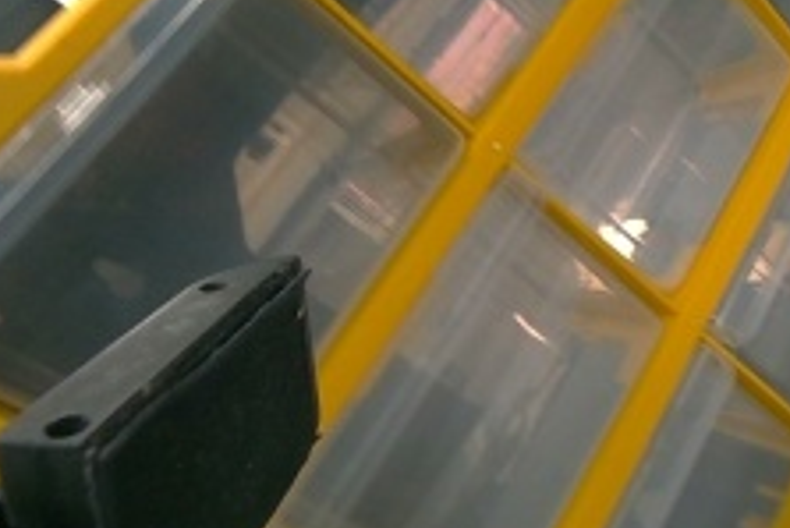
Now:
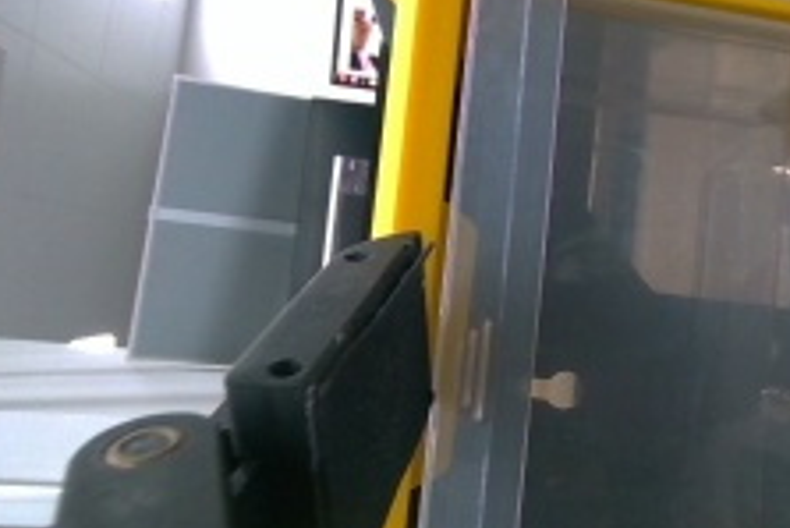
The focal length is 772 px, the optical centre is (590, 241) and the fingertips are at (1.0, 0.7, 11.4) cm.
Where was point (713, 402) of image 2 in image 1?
[182, 186]
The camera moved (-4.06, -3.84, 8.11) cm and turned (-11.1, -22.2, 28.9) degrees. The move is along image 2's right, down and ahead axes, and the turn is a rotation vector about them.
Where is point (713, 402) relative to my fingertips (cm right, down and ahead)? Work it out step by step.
In image 1: (182, 186)
Lens distortion: small
Corrected for the turn = (182, 186) rotated by (11.1, 22.2, -28.9) degrees = (487, 167)
Parallax in y = 167 − 402 = -235 px
Pixels from centre = 167 − 241 = -74 px
Depth = (focal length × move down − pixels from centre × move ahead) ÷ parallax = (772 × (-3.84) − (-74) × 8.11) ÷ (-235) = (-2964.48 − (-600.14)) ÷ (-235) = -2364.34 ÷ (-235) = 10.1 cm
Right of the camera = (x − centre x) × depth ÷ focal length = (713 − 590) × 10.1 ÷ 772 = 1.6 cm
Down from the camera = (y − centre y) × depth ÷ focal length = (402 − 241) × 10.1 ÷ 772 = 2.1 cm
Offset = (right, down, depth) − fingertips = (1.6, 2.1, 10.1) − (1.0, 0.7, 11.4) = (0.6, 1.4, -1.3) cm
If I closed now, would that point be between the fingertips? yes
